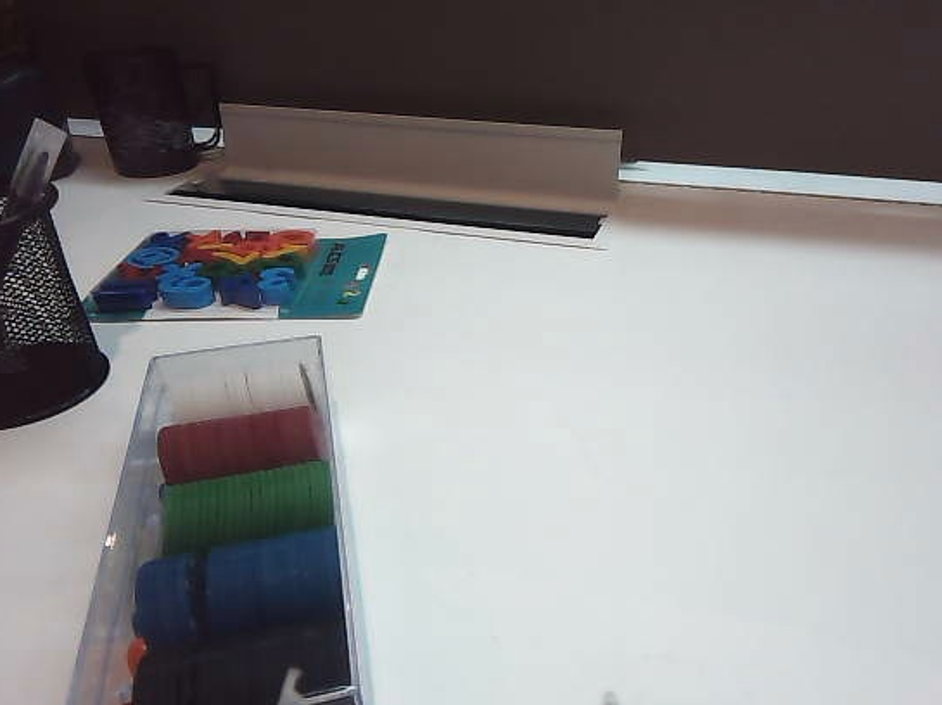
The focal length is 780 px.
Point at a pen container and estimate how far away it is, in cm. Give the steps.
Position in the image: (33, 362)
Opposite edges: (35, 204), (35, 420)
Apparent span = 420 − 204 = 216 px
Real span ≈ 10.4 cm
Depth = focal length × real span / apparent span = 780 × 10.4 / 216 = 37.6 cm
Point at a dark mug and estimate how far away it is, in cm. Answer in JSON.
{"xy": [137, 85], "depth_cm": 67.6}
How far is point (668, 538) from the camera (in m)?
0.31
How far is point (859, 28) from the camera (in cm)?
56.6
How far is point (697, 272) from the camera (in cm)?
52.6
